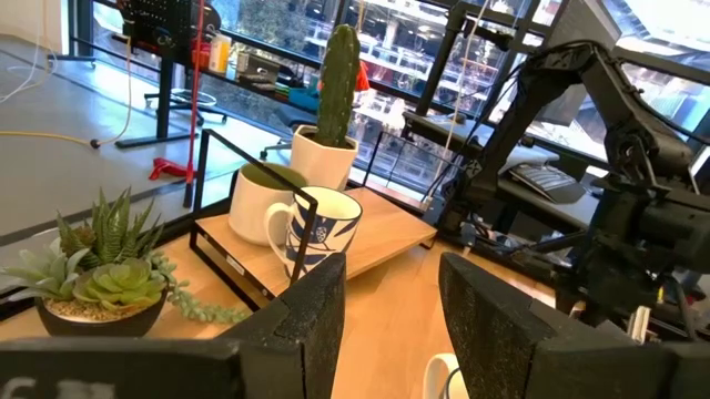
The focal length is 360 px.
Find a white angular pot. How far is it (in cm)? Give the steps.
Position in the image: (322, 162)
Opposite edges: (292, 149), (350, 168)
Span in pixels = √((350 - 292)² + (168 - 149)²) = 61 px
Actual span ≈ 12.1 cm
Depth = focal length · actual span / span in pixels = 360 · 12.1 / 61 = 71.4 cm
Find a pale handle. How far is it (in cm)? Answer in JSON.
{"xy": [280, 206], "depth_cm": 40.9}
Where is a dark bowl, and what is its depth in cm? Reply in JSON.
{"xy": [131, 326], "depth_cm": 32.1}
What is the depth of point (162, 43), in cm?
211.0
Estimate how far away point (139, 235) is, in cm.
39.8
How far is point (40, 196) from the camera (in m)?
1.846
